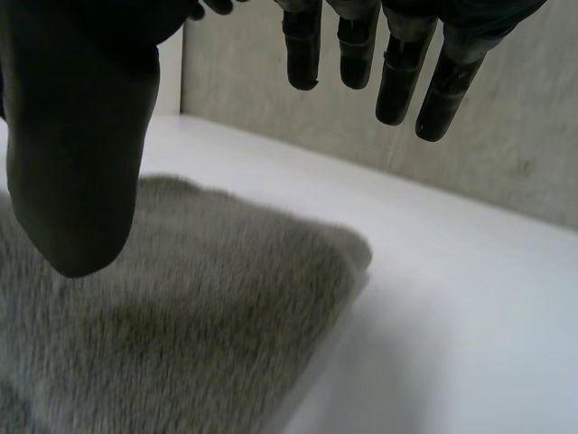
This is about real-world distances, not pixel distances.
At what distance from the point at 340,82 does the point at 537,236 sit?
0.421m

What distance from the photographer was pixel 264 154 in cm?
66.3

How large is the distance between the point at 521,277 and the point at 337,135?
429mm

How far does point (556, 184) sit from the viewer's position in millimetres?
527

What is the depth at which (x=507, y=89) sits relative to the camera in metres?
0.533

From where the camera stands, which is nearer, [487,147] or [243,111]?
[487,147]

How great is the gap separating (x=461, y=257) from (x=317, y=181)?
0.242 meters

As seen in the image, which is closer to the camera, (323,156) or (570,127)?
(570,127)

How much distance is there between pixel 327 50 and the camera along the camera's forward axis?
68.0 centimetres

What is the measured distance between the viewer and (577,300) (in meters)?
0.350

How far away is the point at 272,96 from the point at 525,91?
1.532 feet

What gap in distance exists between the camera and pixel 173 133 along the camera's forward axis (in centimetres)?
71.9

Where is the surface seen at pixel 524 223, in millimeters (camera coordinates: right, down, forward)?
(358, 15, 529)

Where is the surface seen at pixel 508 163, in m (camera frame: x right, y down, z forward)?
(0.351, -0.080, 0.556)

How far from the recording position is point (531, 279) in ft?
1.234

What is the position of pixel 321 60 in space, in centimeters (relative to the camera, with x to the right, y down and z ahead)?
(7.0, -29.9, 69.0)

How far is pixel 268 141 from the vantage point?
2.530ft

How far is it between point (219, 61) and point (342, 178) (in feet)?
1.512

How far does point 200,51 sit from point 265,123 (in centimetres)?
25.9

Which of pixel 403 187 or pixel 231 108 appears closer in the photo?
pixel 403 187

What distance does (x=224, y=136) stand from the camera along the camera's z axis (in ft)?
2.471
